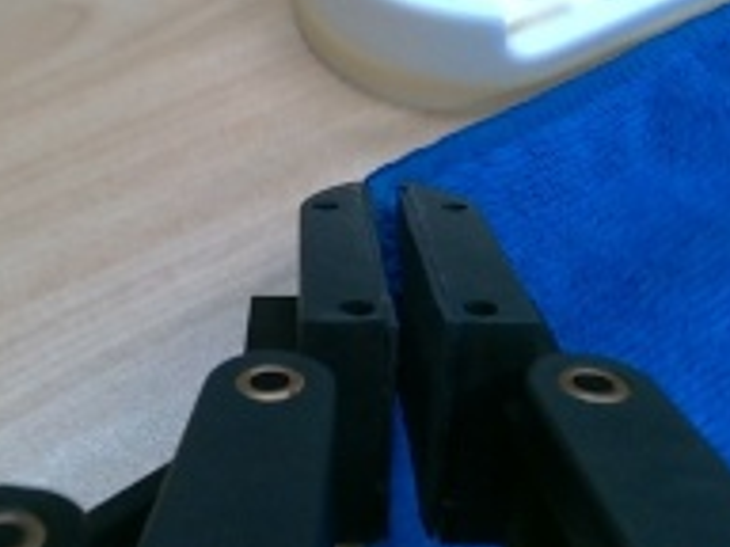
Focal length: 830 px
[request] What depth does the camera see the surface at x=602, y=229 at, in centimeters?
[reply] About 14.0 cm.
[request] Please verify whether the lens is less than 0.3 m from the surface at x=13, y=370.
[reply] Yes.
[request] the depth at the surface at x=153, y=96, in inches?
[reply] About 6.3 in.
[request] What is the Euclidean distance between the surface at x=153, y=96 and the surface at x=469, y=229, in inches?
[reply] About 3.6 in.
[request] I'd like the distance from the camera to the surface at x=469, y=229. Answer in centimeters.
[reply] About 9.5 cm.
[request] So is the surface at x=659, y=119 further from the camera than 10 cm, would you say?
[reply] Yes.
